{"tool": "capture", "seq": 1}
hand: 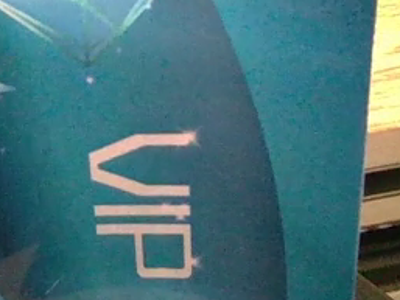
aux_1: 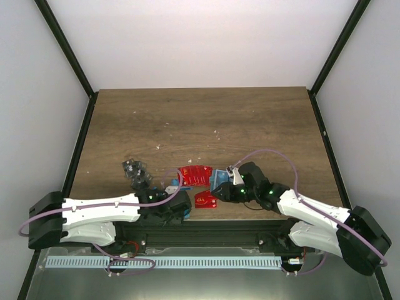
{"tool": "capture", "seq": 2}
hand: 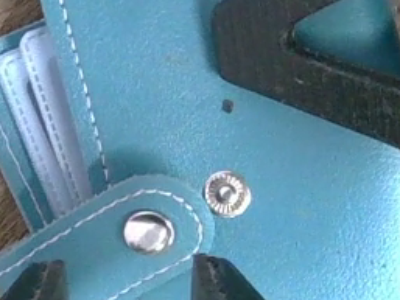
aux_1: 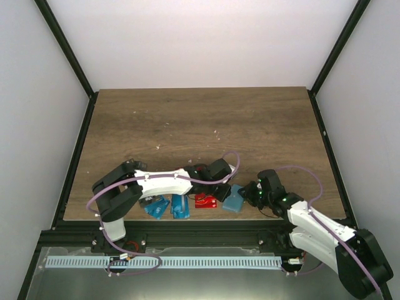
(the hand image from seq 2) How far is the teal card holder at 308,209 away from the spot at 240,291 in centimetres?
Close to 3.9 cm.
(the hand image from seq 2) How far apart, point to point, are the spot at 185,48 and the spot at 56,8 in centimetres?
2.6 cm or so.
